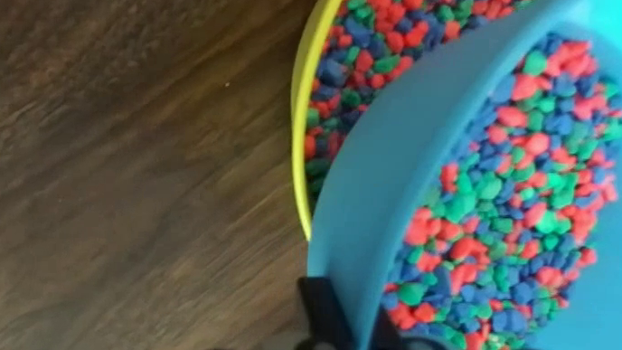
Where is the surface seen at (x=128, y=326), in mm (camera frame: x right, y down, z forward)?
(-77, 64, 270)

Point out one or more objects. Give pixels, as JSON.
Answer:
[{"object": "yellow bowl", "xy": [304, 90]}]

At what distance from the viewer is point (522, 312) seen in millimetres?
247

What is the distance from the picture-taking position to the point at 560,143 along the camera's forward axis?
0.229 meters

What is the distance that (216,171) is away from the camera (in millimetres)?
264

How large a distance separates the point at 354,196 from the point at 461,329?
0.331 feet

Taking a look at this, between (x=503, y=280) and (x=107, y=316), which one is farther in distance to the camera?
(x=107, y=316)

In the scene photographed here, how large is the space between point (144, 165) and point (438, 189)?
0.110 meters

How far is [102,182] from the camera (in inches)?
9.60

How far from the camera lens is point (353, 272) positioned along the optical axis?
14.7 centimetres

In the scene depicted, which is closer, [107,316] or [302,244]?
[107,316]

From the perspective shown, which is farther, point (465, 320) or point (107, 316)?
point (107, 316)

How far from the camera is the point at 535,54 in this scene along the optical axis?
0.208m

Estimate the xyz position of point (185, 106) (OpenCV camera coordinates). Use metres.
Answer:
(-0.047, -0.026, 0.249)

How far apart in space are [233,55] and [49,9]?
6.8cm

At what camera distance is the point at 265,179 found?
0.276 metres

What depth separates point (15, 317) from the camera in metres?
0.245

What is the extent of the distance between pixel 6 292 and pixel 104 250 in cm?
4.1
